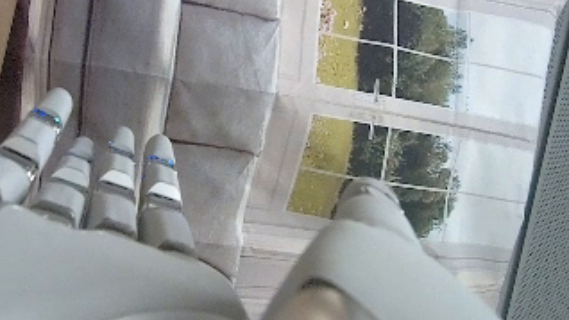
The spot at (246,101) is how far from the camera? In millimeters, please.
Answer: 555 millimeters.
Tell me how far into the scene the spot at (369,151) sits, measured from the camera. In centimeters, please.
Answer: 63.0 centimeters.
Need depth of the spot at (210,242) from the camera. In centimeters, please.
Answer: 59.1 centimeters.
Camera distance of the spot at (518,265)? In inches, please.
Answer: 60.8 inches.
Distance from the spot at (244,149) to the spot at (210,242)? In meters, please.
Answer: 0.139 meters.
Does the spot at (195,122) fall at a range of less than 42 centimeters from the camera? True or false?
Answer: False.
